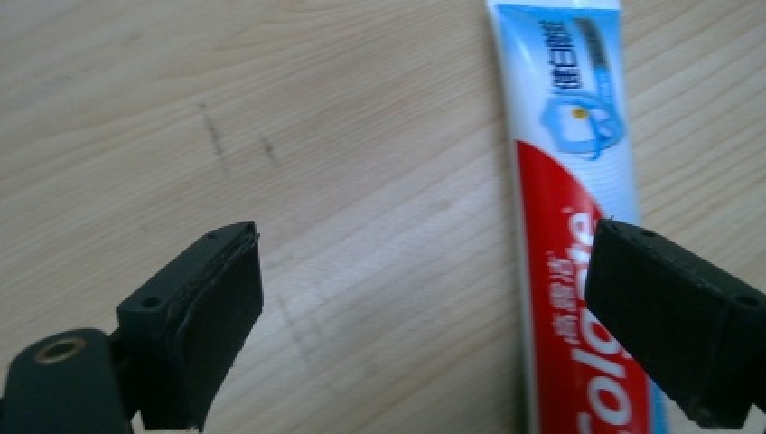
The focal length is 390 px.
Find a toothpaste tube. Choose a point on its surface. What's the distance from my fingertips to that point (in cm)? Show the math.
Where the fingertips would meet: pixel (416, 243), depth ≈ 11.4 cm
Toothpaste tube: pixel (591, 391), depth ≈ 11.8 cm
Forward = object depth − fingertip depth = 11.8 − 11.4 = 0.4 cm
Right of the fingertips ≈ 5.3 cm
Down from the fingertips ≈ 4.5 cm
Distance = √(forward² + right² + down²) = √(0.4² + 5.3² + 4.5²) = 7.0 cm
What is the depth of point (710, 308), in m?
0.064
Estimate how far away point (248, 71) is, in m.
0.187
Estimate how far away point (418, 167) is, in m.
0.167
